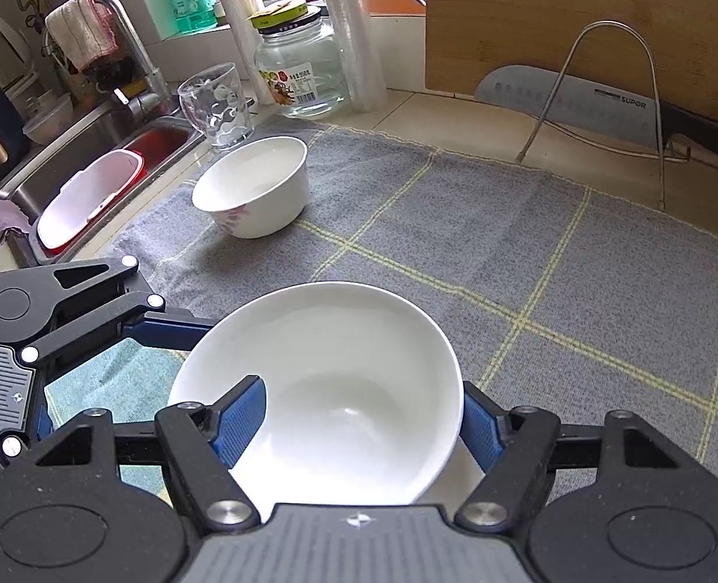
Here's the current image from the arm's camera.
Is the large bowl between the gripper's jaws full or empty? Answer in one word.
Empty

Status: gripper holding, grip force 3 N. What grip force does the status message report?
3 N

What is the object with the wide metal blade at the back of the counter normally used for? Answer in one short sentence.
It is used for cutting and chopping food.

Tell me the distance from the viewpoint to the grey checked mat @ (x=577, y=260).
About 0.297 m from the camera.

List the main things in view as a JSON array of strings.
["white bowls", "checked cloth", "knife", "metal wire stand", "wooden board", "glass jar", "glass mug", "sink", "faucet", "robot grippers"]

